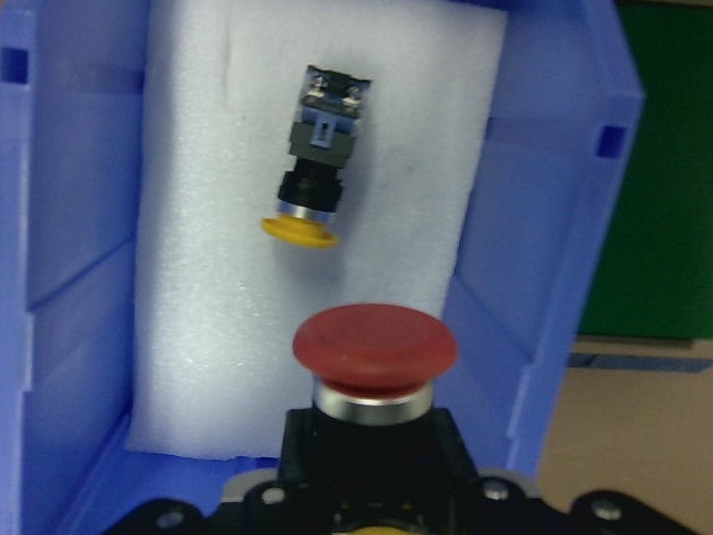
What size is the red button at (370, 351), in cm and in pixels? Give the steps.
Real size ≈ 3.7 cm
Endpoints: (293, 351), (456, 351)
Size in the image = 456 - 293 = 163 px
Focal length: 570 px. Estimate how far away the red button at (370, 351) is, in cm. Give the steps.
Depth = focal length · real size / size in the image = 570 · 3.7 / 163 = 12.9 cm
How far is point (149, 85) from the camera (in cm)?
28.1
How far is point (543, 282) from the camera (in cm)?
20.9
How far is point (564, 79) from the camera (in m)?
0.215
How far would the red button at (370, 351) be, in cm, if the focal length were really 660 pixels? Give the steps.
Depth = focal length · real size / size in the image = 660 · 3.7 / 163 = 15.0 cm
